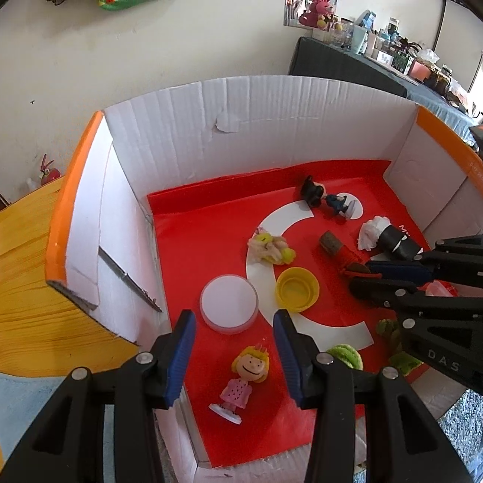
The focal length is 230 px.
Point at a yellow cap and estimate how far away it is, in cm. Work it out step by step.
Position in the image: (297, 289)
Edges: (297, 267), (297, 313)
Apparent size = 313 - 267 = 46 px
Real size: about 3.1 cm
Depth = focal length * real size / apparent size = 230 * 3.1 / 46 = 15.5 cm
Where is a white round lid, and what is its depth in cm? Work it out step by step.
Position in the image: (229, 302)
Edges: (229, 274), (229, 334)
Apparent size = 334 - 274 = 60 px
Real size: about 3.9 cm
Depth = focal length * real size / apparent size = 230 * 3.9 / 60 = 14.9 cm
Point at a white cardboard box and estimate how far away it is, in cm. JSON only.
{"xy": [270, 111], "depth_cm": 13.5}
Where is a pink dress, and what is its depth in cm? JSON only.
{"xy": [236, 393], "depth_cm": 11.3}
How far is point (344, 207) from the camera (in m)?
0.178
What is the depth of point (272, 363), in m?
0.133
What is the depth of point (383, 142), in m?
0.170
